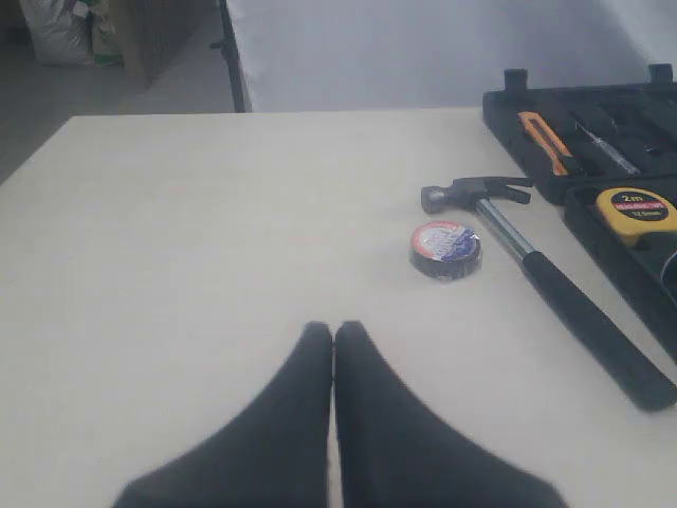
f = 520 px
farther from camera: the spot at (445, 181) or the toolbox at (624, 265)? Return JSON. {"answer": "spot at (445, 181)"}
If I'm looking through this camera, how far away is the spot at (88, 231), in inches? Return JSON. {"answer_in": 17.7}
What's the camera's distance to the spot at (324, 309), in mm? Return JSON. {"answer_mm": 366}
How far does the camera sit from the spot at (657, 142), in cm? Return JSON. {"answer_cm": 52.0}
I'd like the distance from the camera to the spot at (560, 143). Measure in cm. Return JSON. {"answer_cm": 49.7}
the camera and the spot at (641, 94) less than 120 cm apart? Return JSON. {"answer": true}
